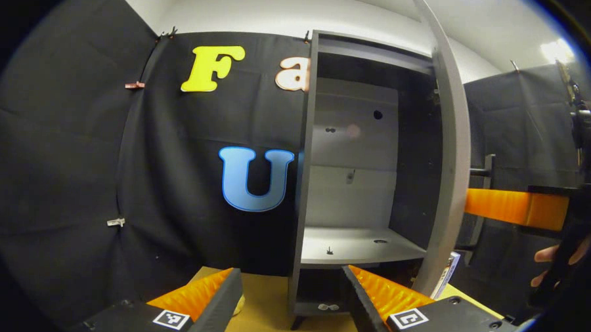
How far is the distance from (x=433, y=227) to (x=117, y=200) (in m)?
1.194

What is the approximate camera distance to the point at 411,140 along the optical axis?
0.647 m

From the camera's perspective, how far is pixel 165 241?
0.799m

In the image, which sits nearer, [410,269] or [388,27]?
[410,269]

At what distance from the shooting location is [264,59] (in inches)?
35.72

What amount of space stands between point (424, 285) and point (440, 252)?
122 mm

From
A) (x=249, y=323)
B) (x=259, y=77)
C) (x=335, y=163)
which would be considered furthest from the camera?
(x=259, y=77)

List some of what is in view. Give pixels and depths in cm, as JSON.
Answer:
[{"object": "dark cabinet", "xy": [358, 148], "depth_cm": 75.5}]

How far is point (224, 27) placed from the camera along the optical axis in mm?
908

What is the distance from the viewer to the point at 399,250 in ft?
1.601

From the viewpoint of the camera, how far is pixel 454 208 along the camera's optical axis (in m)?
0.384

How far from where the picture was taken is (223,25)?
0.907 m

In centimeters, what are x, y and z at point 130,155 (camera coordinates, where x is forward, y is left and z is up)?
(74.1, 74.9, 5.9)

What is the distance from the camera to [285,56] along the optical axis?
93.7 cm

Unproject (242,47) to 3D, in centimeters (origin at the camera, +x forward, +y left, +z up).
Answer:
(88.6, 26.2, 68.6)

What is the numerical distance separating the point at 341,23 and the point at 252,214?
4.279 feet

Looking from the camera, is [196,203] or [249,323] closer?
[249,323]

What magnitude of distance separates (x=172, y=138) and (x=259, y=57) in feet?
1.992
